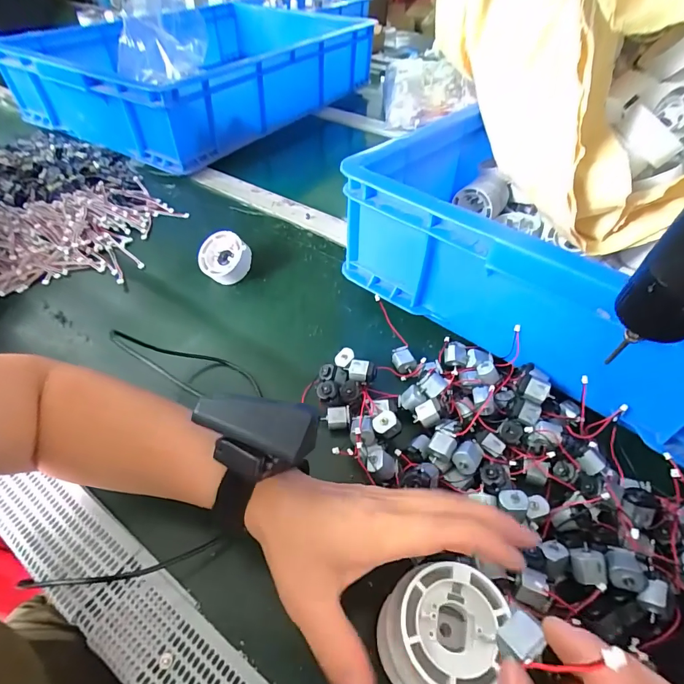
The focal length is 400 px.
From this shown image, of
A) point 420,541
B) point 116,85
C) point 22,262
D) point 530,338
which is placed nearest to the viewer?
point 420,541

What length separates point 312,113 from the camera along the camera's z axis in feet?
2.75

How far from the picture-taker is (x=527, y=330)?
12.90 inches

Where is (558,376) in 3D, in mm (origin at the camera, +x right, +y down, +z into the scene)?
(178, 29, 329)

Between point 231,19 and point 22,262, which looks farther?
point 231,19

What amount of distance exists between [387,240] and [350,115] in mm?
583

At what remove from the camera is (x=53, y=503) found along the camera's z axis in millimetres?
305

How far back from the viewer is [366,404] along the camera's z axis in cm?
35.2

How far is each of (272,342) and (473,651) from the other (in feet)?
0.99

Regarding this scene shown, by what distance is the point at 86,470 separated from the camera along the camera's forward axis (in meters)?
0.27

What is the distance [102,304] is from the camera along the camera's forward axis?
449 millimetres

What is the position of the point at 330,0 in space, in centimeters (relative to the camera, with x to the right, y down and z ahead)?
(-4.3, -130.0, 152.4)

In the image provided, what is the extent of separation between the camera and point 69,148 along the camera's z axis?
63.2 centimetres

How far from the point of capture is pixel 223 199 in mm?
572

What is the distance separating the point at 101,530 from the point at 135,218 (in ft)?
1.31

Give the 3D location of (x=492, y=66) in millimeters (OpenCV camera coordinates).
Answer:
(249, -456, 662)

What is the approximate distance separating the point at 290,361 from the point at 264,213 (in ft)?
0.80

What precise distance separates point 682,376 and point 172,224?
0.57m

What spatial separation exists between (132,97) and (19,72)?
0.27 meters

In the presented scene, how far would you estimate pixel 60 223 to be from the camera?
50.2cm

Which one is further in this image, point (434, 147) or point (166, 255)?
point (166, 255)

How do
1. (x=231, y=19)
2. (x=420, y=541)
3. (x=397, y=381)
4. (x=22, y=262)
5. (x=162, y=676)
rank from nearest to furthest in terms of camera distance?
(x=420, y=541) < (x=162, y=676) < (x=397, y=381) < (x=22, y=262) < (x=231, y=19)

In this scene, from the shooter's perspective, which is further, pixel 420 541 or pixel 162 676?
pixel 162 676
